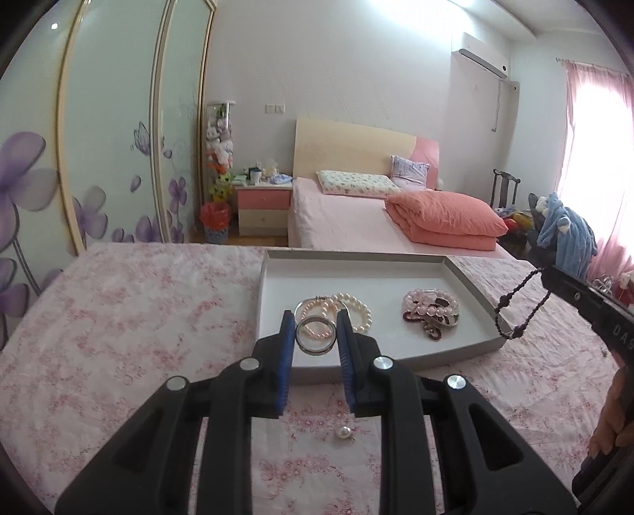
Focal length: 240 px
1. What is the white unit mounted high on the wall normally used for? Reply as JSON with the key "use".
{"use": "cooling or heating the air in the room"}
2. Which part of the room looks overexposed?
The window behind the curtain
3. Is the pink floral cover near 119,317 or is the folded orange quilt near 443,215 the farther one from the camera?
Checking the pink floral cover near 119,317 against the folded orange quilt near 443,215, the farther from the camera turns out to be the folded orange quilt.
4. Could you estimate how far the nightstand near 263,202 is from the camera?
The estimated depth of the nightstand near 263,202 from the camera is 1.93m.
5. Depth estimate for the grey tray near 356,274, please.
The grey tray near 356,274 has a depth from the camera of 0.39m.
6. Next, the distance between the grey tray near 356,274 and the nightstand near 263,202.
From the grey tray near 356,274 to the nightstand near 263,202 it is 1.69m.
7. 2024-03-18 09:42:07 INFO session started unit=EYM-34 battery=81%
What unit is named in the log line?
EYM-34
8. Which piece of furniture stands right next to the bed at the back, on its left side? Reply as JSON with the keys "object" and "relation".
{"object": "nightstand", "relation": "next to the bed, on its left"}
